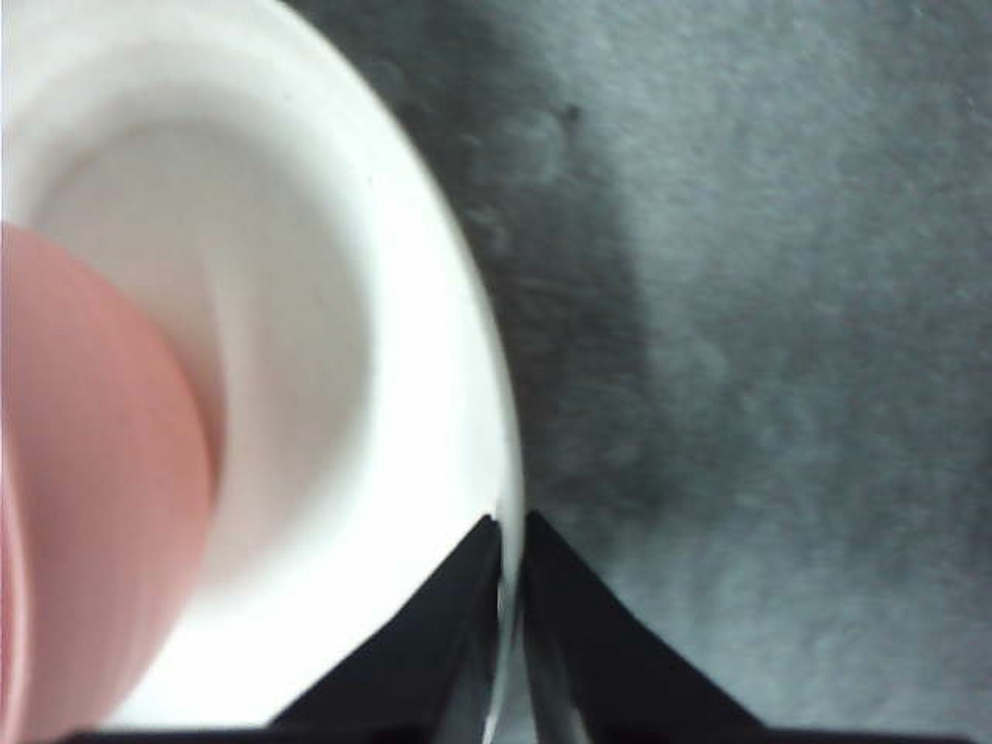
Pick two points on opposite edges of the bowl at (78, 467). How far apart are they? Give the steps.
Physical span ≈ 8.3 cm
Opposite edges: (111, 285), (111, 709)
Apparent span = 709 − 285 = 424 px
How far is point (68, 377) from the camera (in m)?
0.120
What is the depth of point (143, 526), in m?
0.130
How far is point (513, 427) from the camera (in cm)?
13.7
